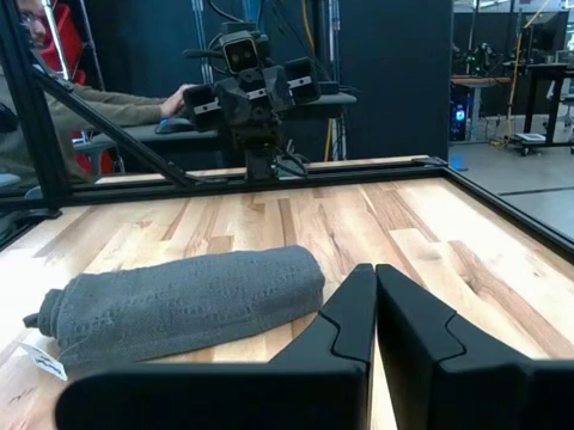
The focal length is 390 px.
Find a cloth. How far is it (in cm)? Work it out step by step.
Pixel: (187, 305)
Opposite edges: (39, 328), (323, 284)
Size in the image = √((323 - 39)² + (328 - 284)²) = 287 px
Actual size ≈ 24.2 cm
Distance from the camera = focal length × actual size / size in the image = 390 × 24.2 / 287 = 32.9 cm
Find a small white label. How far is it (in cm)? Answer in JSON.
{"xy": [46, 362], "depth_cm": 31.9}
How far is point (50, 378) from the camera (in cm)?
31.0
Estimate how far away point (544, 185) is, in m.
3.50
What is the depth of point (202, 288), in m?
0.35
